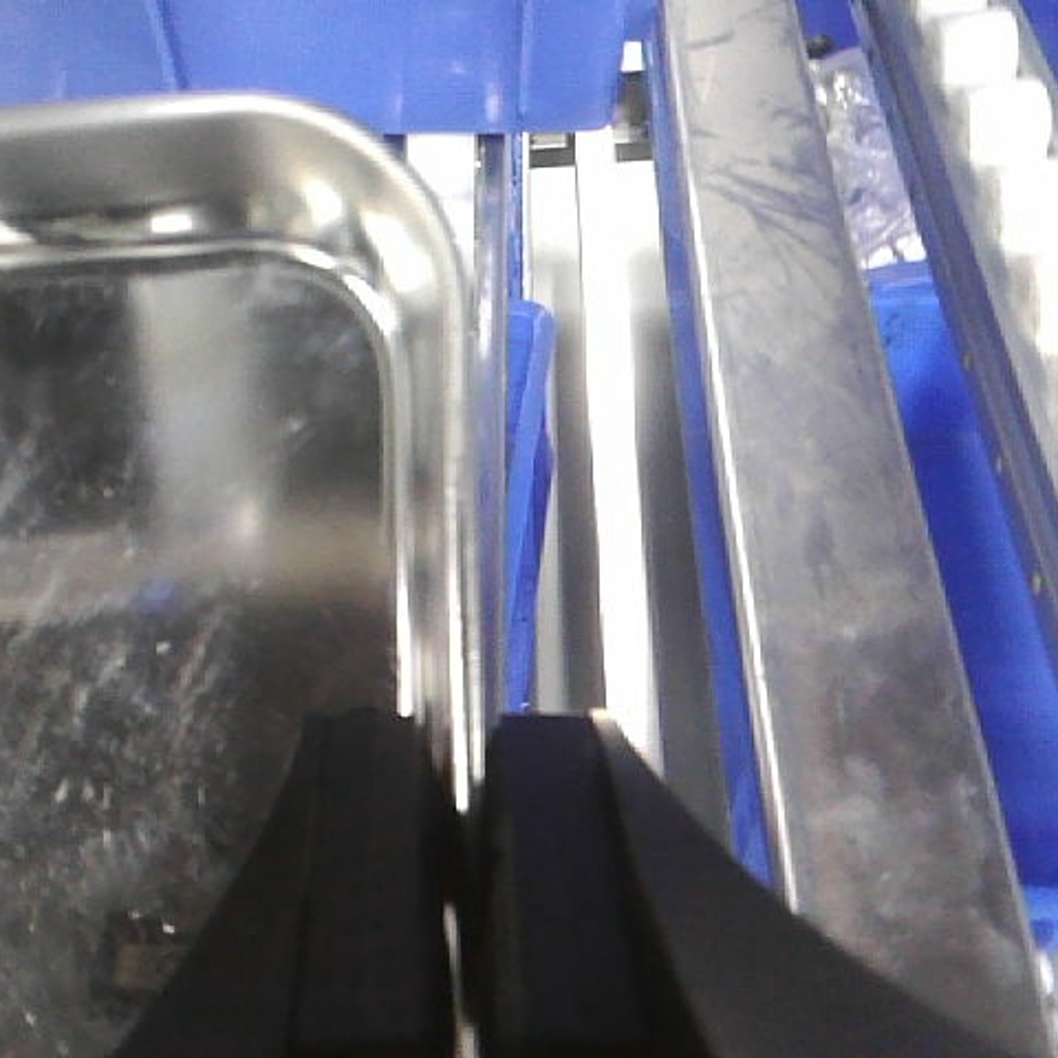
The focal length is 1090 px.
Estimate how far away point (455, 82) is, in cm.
34.7
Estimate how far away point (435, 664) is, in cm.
14.3
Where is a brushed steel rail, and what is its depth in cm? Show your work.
Pixel: (814, 554)
Edges: (730, 559), (923, 513)
Size in the image = √((923 - 730)² + (559 - 513)²) = 198 px
Physical size ≈ 4.1 cm
Distance from the camera = focal length × physical size / size in the image = 1090 × 4.1 / 198 = 22.6 cm
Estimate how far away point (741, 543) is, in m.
0.225
